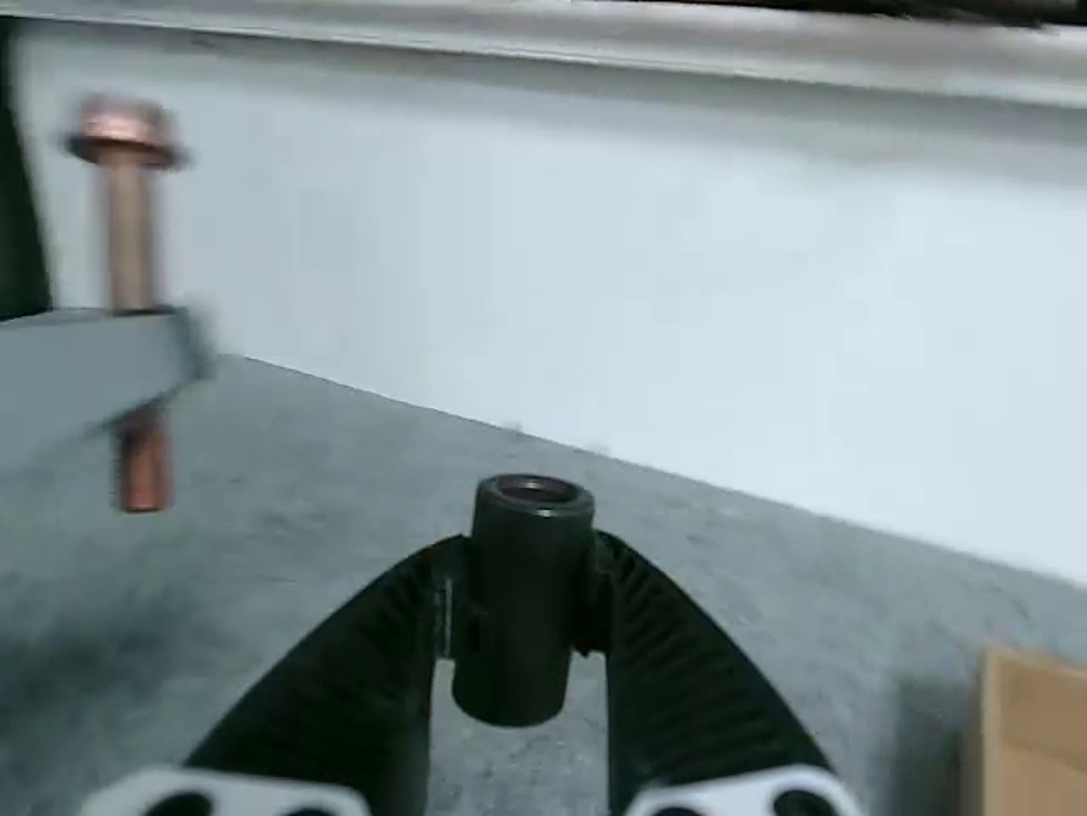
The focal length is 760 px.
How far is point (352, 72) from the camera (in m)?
0.487
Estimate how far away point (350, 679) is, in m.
0.089
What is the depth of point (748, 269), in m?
0.433
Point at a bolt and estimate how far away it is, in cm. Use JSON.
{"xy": [128, 289], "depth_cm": 13.9}
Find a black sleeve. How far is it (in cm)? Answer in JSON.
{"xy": [529, 587], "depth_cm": 11.2}
